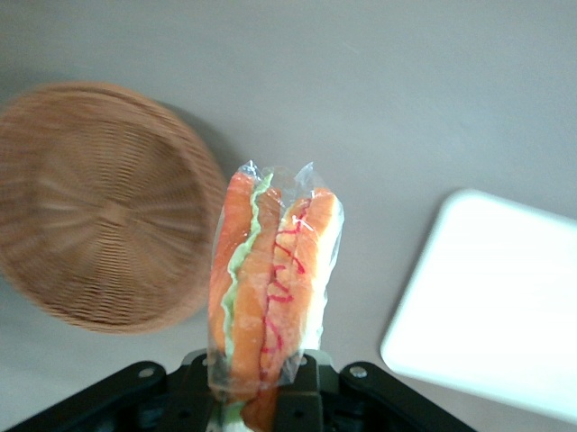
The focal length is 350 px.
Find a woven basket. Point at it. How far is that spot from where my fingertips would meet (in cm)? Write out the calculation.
Where the fingertips would meet: pixel (265, 332), depth ~ 16.3 cm
Woven basket: pixel (113, 189), depth ~ 41.9 cm
Ahead = object depth - fingertip depth = 41.9 - 16.3 = 25.6 cm
Right of the fingertips ~ -20.2 cm
Down from the fingertips ~ -9.0 cm
Distance = sqrt(ahead**2 + right**2 + down**2) = sqrt(25.6**2 + (-20.2)**2 + (-9.0)**2) = 33.8 cm
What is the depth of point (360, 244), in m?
0.446
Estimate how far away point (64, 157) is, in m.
0.410
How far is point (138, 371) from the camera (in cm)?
10.7
